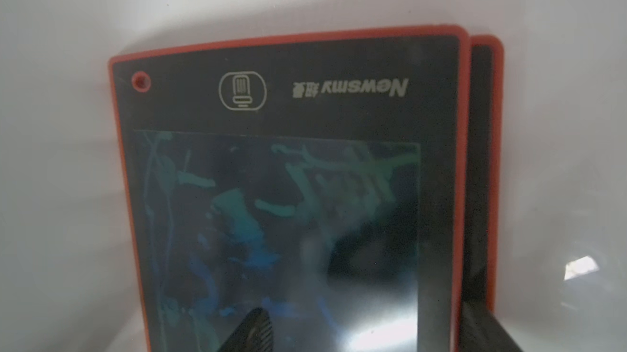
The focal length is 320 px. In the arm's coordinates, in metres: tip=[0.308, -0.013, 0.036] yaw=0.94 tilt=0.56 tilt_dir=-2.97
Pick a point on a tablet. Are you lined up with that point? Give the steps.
Tablet: at (291, 144)
Spot straight below the gripper: (344, 305)
Gap right in the picture ≈ -0.018 m
Gap up in the picture ≈ 0.048 m
Picture right, in the arm's axes = (cos(yaw), sin(yaw)) = (cos(0.94), sin(0.94)) = (0.590, 0.808)
Picture up, in the arm's axes = (-sin(yaw), cos(yaw)) = (-0.808, 0.590)
Move = gap right × picture right + gap up × picture up = -0.018 × (0.590, 0.808) + 0.048 × (-0.808, 0.590) = (-0.049, 0.014) m
New position = tip + move = (0.308, -0.013) + (-0.049, 0.014) = (0.259, 0.001) m
Length of the move = √((-0.049)² + 0.014²) = 0.051 m
Lined up (within 0.02 m)? 0.051 ≥ 0.02, so no
